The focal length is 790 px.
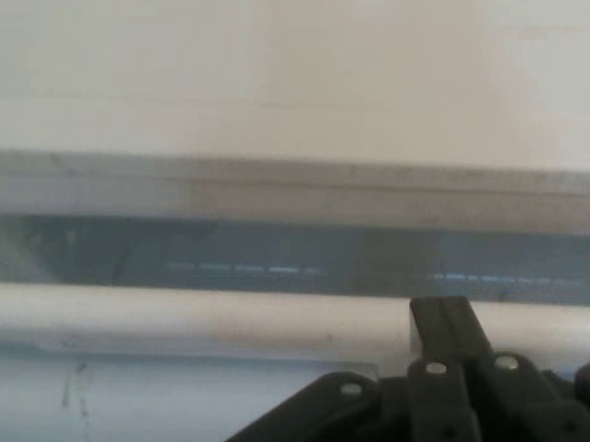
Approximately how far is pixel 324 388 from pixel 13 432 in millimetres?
455

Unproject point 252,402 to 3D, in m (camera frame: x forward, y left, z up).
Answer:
(0.536, 0.029, -0.123)

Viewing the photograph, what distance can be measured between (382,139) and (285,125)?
0.106ft

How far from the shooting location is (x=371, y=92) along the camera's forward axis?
26.5cm

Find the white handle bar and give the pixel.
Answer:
[145,315]

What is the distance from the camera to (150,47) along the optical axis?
272 millimetres

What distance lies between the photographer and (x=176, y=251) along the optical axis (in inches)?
22.07

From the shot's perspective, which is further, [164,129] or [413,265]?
[413,265]

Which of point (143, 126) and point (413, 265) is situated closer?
point (143, 126)

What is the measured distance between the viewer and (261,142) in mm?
258

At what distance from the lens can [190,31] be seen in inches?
10.80

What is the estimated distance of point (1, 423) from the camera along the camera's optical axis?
20.97 inches

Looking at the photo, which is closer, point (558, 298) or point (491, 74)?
point (491, 74)

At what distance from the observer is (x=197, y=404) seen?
536 mm

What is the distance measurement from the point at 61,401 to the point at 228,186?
0.330 metres

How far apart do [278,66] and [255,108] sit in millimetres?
18

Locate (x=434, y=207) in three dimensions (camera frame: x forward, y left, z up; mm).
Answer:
(273, -48, 5)

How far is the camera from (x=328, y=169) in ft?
0.848
